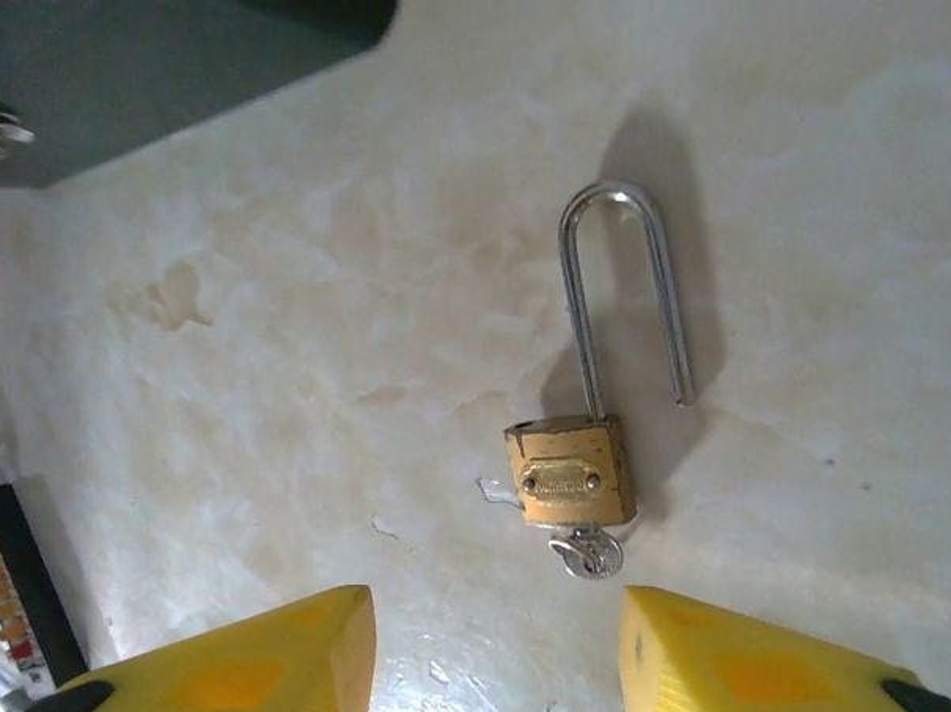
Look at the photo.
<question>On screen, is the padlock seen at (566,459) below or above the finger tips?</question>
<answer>Above.</answer>
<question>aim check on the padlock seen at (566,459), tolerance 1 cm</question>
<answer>Nope.</answer>
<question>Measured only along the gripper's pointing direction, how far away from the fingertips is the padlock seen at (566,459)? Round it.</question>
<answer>Approximately 0.06 m.</answer>
